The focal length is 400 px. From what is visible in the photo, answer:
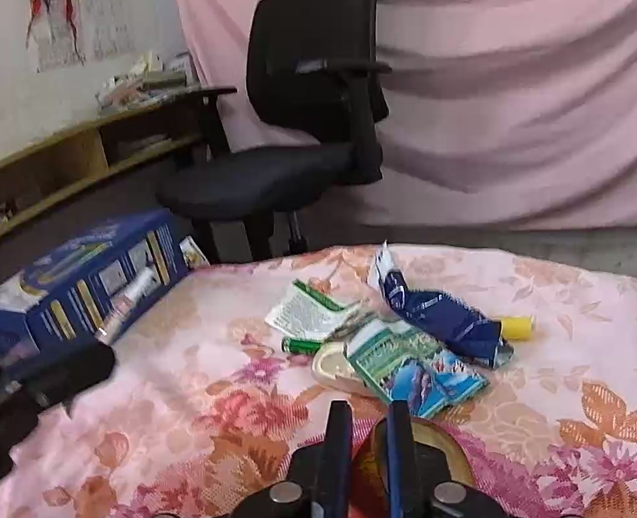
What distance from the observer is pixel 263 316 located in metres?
0.30

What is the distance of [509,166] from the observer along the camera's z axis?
934mm

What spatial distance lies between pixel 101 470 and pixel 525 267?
1.186ft

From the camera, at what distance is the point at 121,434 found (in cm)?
20.5

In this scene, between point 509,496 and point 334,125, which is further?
point 334,125

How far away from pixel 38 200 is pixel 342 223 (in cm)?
91.5

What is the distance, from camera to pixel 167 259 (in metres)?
0.38

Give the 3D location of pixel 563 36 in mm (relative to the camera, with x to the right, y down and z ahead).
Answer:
(550, -562, 716)

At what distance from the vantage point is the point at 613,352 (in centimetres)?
20.5

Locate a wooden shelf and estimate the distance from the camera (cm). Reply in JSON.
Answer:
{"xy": [47, 176], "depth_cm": 94.0}

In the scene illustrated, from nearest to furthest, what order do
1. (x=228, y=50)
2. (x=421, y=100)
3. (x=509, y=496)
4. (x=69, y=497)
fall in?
(x=509, y=496) → (x=69, y=497) → (x=421, y=100) → (x=228, y=50)

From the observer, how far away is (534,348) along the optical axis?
23.6 cm

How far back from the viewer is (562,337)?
0.24 m

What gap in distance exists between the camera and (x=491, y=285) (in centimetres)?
31.1

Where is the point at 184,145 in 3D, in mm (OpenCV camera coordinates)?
(-406, -346, 1125)

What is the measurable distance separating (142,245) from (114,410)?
0.17 meters

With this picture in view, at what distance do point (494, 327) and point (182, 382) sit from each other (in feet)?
0.67

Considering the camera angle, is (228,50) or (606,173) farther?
(228,50)
